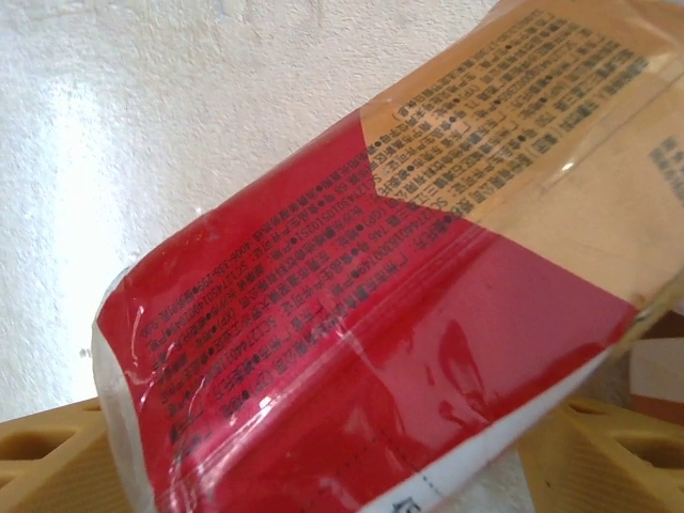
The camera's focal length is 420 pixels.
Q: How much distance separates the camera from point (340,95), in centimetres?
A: 10.6 cm.
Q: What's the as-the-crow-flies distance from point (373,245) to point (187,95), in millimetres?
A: 76 mm.
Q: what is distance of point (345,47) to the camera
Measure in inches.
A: 4.2 in.
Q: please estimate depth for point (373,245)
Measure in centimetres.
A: 5.6 cm.
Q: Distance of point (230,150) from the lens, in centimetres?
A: 10.6 cm.
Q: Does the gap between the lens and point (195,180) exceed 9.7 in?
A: No.
